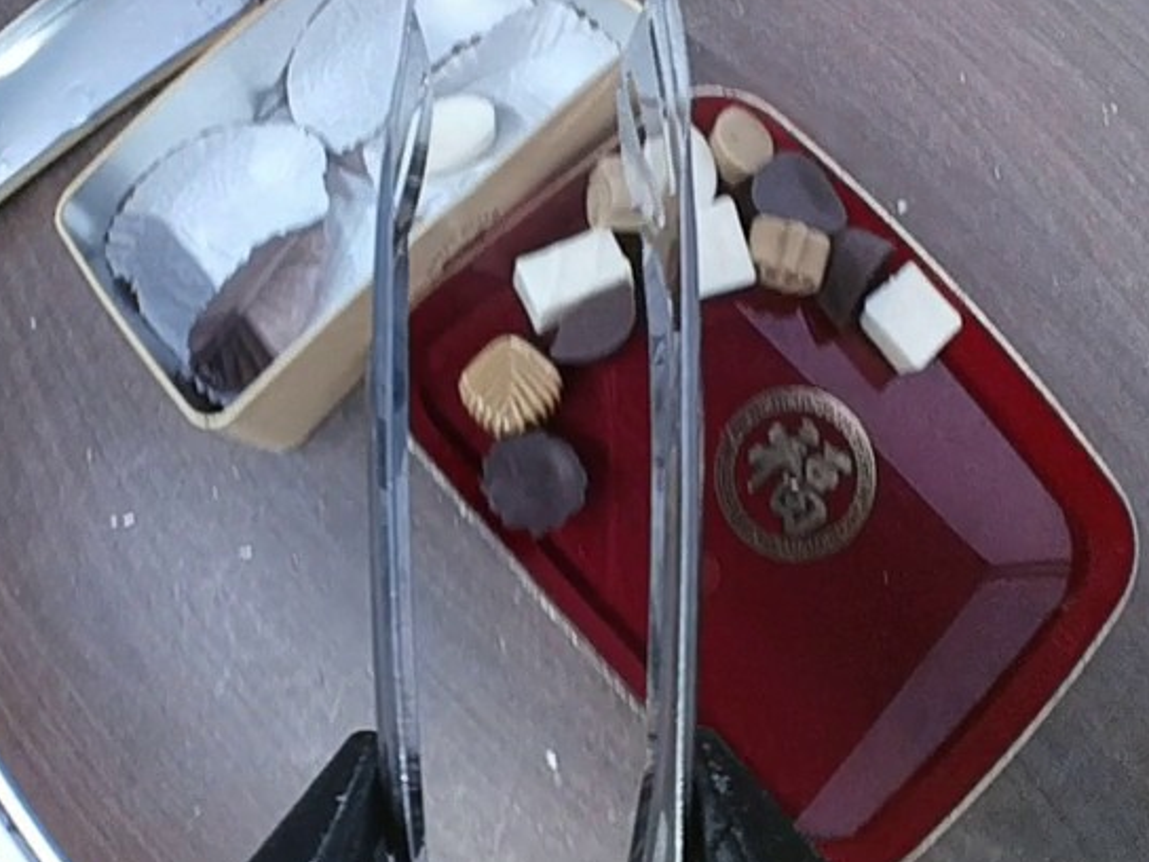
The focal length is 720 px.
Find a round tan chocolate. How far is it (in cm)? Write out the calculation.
Pixel: (507, 383)
Edge pixels: (476, 422), (542, 356)
Span in the image = √((542 − 476)² + (422 − 356)²) = 93 px
True span ≈ 2.8 cm
Depth = focal length × true span ÷ span in the image = 720 × 2.8 ÷ 93 = 21.7 cm
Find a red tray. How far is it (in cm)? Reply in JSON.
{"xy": [879, 670], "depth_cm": 19.8}
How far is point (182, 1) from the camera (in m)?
0.292
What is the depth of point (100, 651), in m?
0.220
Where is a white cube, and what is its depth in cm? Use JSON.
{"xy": [907, 320], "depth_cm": 20.7}
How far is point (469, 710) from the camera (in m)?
0.208
